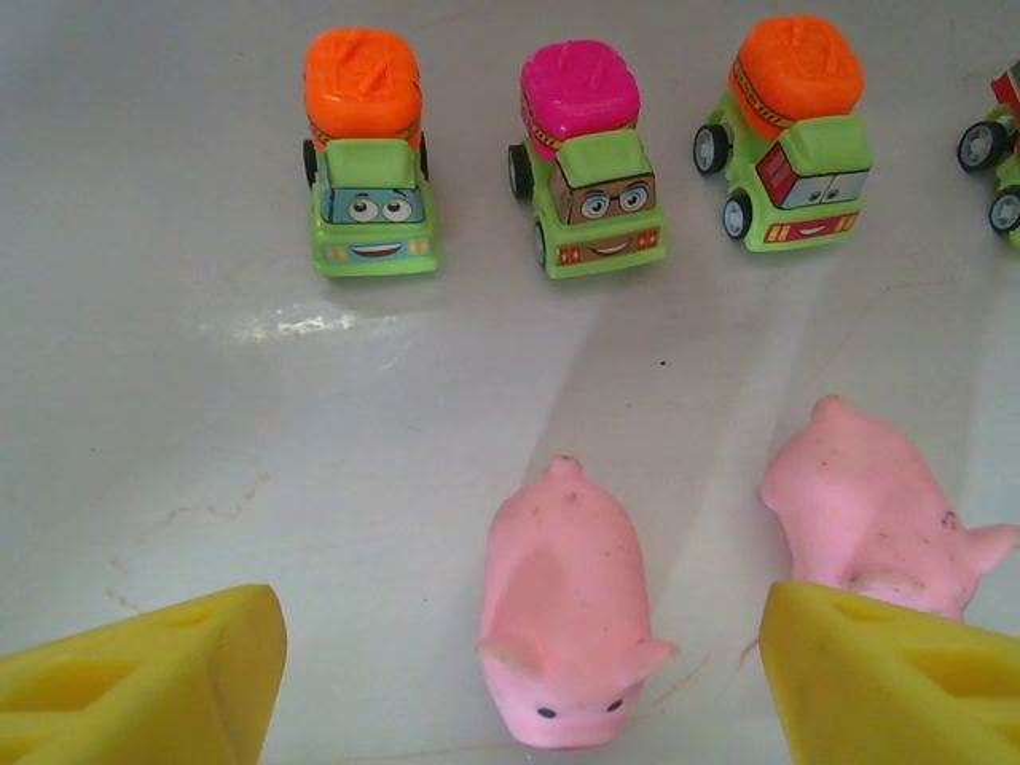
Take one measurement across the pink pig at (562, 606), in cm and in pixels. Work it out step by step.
Physical span ≈ 3.0 cm
Endpoints: (481, 635), (644, 578)
Span in the image = sqrt((644 - 481)^2 + (635 - 578)^2) = 173 px
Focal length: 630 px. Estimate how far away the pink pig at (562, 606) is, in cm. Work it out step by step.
Depth = focal length * physical span / span in the image = 630 * 3.0 / 173 = 10.9 cm
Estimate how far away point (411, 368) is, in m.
0.146
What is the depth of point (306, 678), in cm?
11.9
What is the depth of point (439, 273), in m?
0.156
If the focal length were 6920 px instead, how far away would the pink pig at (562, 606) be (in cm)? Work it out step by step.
Depth = focal length * physical span / span in the image = 6920 * 3.0 / 173 = 120.0 cm
